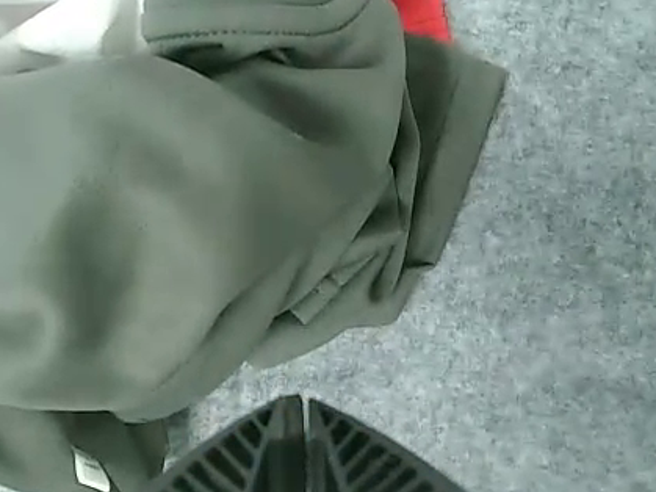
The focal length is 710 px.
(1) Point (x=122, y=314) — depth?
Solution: 173mm
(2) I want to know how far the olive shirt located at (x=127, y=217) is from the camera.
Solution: 156mm
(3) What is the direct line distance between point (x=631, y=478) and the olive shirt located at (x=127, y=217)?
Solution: 217mm
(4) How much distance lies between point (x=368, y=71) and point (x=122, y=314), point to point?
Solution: 94mm
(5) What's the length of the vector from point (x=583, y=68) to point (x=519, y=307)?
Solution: 97mm
